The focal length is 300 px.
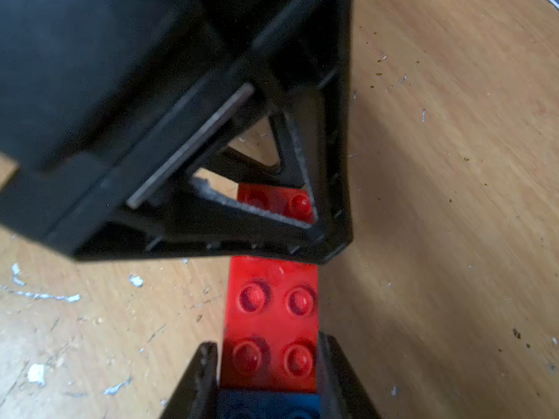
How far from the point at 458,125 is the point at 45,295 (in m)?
0.270

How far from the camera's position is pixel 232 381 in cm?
8.5

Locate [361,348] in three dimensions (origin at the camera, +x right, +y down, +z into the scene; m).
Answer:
(0.041, 0.065, 0.162)

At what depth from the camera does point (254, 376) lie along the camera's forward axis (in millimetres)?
86

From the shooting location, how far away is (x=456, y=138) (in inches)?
8.59

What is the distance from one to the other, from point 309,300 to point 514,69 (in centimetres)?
27.7

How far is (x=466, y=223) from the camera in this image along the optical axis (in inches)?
7.77

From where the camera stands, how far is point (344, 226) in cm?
9.2

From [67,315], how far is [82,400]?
0.115ft

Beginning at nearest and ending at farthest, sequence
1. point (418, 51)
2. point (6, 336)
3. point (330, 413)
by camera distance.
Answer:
point (330, 413)
point (6, 336)
point (418, 51)

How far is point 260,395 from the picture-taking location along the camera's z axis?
8.4 cm

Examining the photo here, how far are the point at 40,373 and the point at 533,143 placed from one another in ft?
1.067

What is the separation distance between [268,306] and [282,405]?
0.023 m

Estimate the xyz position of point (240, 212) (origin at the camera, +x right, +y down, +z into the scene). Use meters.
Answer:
(-0.010, 0.000, 0.074)

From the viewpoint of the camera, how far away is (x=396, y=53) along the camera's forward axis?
23.5cm

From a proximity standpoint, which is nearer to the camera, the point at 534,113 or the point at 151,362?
the point at 151,362

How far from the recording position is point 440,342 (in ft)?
0.560

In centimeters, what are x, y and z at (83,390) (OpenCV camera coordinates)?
(-8.7, 7.4, 13.3)

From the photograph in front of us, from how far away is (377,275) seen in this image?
175 mm

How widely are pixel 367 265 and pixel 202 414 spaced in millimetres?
127

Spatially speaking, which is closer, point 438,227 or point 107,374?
point 107,374

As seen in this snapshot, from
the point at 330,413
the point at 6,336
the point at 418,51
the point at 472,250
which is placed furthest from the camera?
the point at 418,51

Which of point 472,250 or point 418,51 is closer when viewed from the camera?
point 472,250
